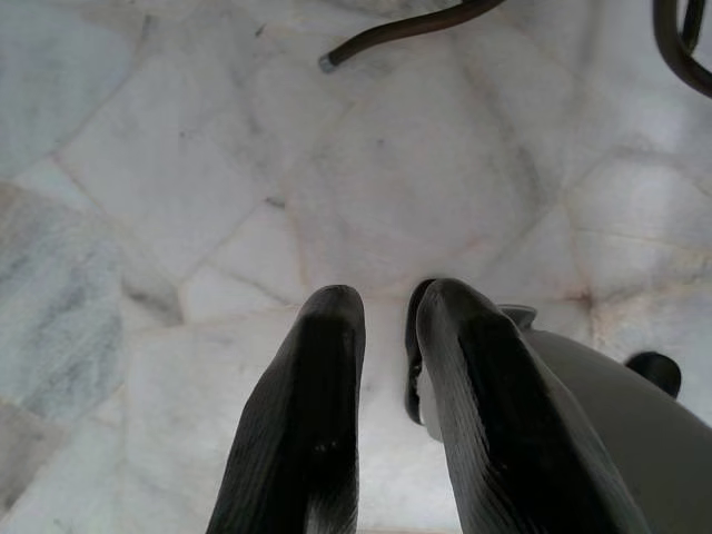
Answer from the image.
Seen from the camera, the spot at 495,95 lies at a depth of 65.8 centimeters.
From the lens, the spot at 29,68 is about 78.1 centimeters away.
The camera sees the spot at 124,146 at a depth of 71.6 centimeters.
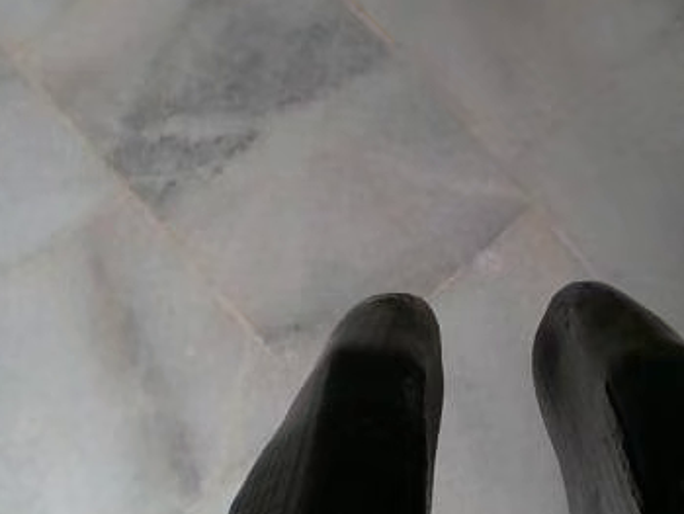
Seen from the camera, the spot at 75,501 lies at a depth of 68.6 centimeters.
From the lens, the spot at 194,92 is about 70.6 centimeters away.
The camera sees the spot at 673,253 at a depth of 60.4 centimeters.
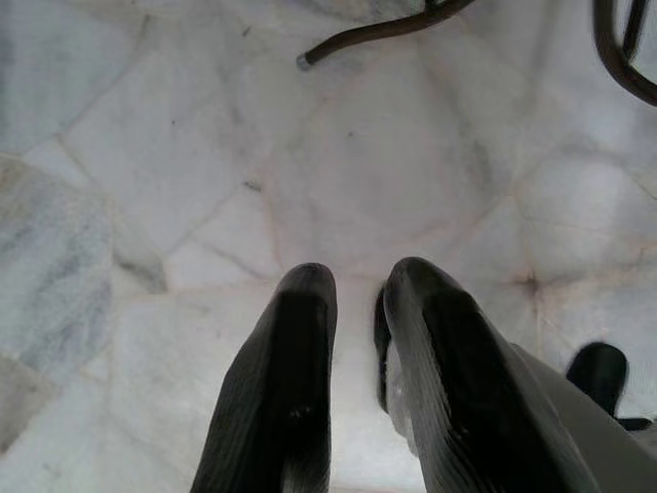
Seen from the camera, the spot at 253,201 lies at a depth of 68.4 centimeters.
From the lens, the spot at 527,313 is about 62.2 centimeters away.
The camera sees the spot at 318,181 at a depth of 67.4 centimeters.
